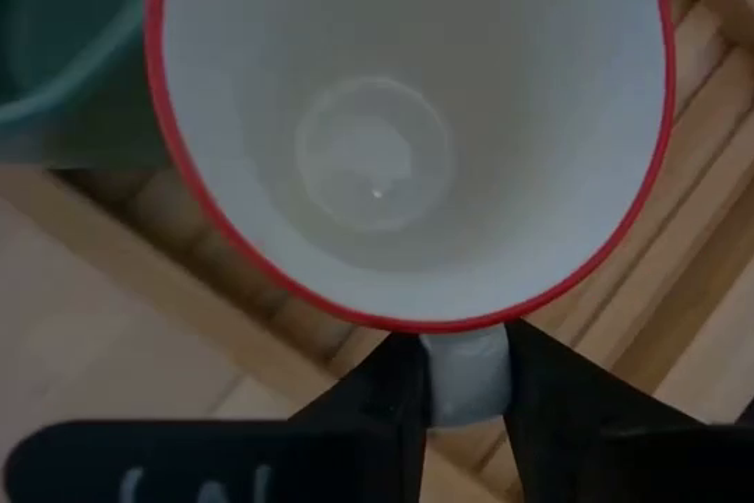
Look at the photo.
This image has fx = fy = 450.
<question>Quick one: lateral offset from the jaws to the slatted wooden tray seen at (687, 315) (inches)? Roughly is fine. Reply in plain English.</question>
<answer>4 inches right.</answer>
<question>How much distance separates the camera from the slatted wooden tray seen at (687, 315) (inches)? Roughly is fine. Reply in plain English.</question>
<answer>Roughly 7 inches.</answer>
